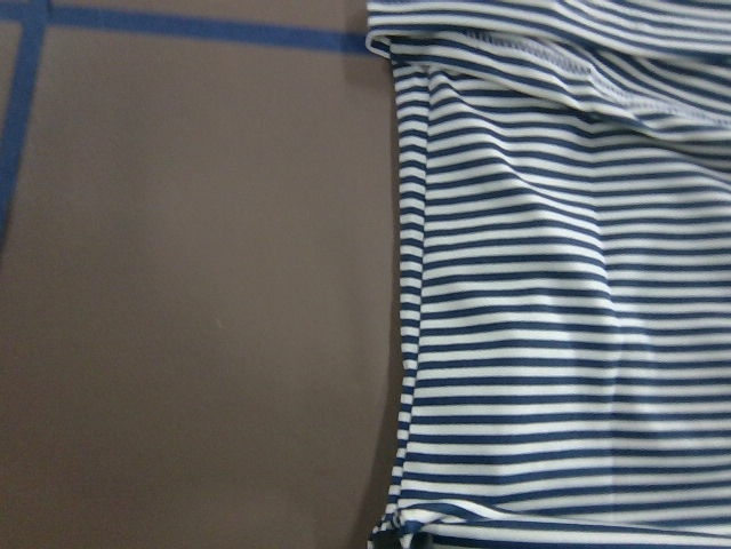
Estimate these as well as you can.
**I'd like the distance from the camera to point [137, 129].**
approximately 220 millimetres

**How far away from the viewer does point [242, 129] sit?**
approximately 222 millimetres

**the camera and point [525, 100] more than 100 millimetres apart?**
yep

